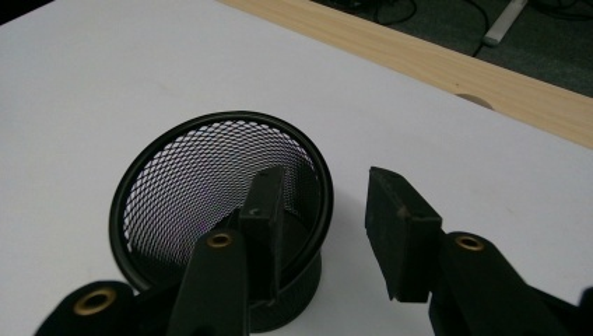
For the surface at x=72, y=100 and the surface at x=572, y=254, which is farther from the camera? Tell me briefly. It's the surface at x=72, y=100.
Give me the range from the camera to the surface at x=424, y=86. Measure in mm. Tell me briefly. The depth is 300 mm.
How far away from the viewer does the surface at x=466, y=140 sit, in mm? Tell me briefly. Close to 261 mm.
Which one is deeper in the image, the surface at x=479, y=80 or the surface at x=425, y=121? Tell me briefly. The surface at x=479, y=80, I'd say.
